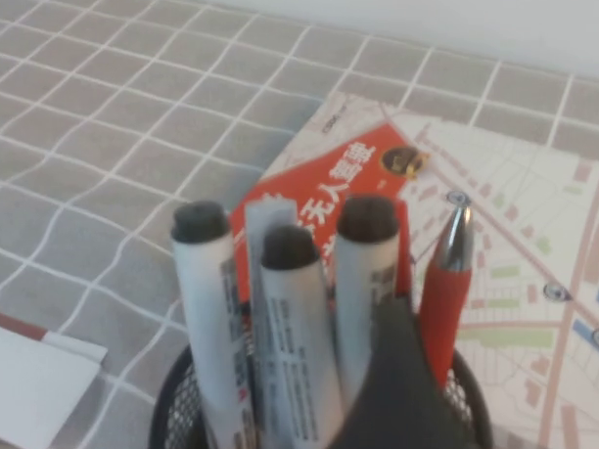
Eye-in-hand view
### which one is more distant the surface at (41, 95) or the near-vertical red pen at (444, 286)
The surface at (41, 95).

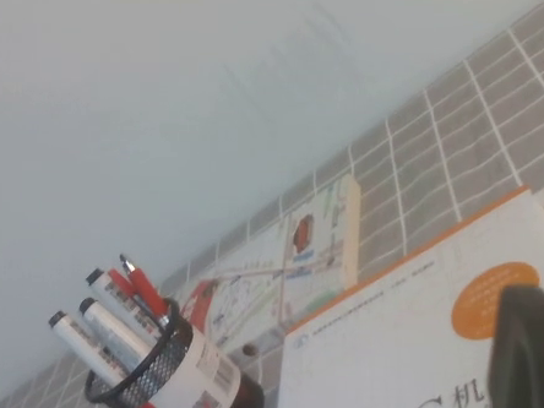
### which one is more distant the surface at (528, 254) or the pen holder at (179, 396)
The pen holder at (179, 396).

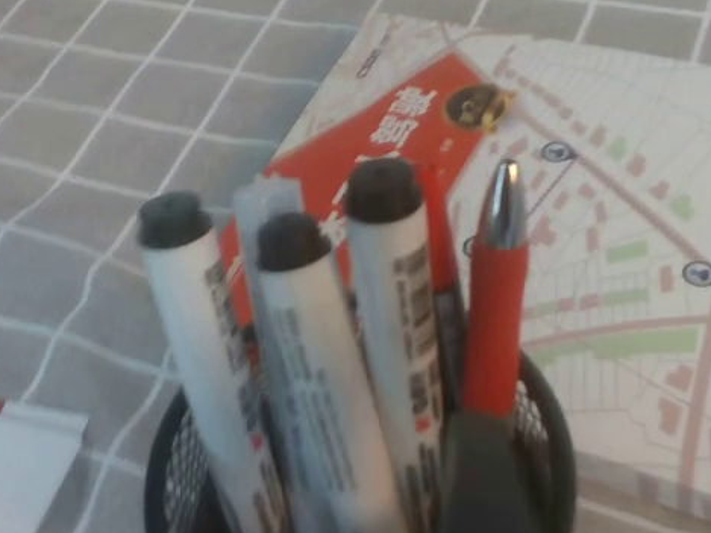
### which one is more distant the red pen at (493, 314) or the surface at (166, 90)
The surface at (166, 90).

